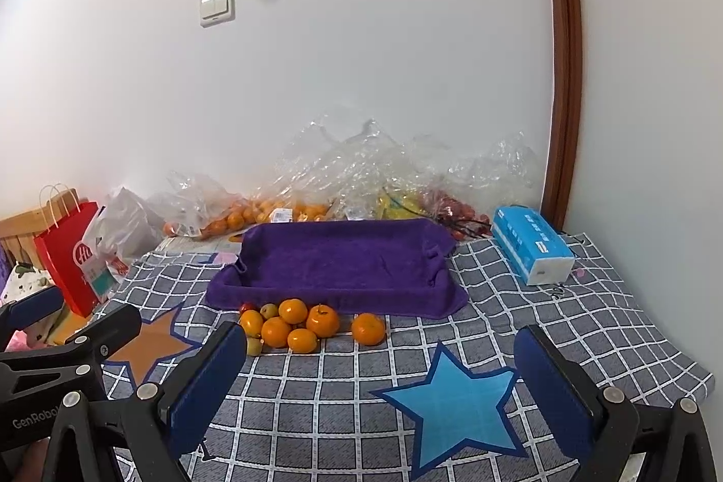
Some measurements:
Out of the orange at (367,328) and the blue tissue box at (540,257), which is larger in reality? The blue tissue box.
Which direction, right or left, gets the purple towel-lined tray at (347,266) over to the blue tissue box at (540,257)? Right.
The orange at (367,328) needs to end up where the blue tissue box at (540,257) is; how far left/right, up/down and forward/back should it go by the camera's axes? Right: 25.5 cm, up: 8.1 cm, forward: 5.4 cm.
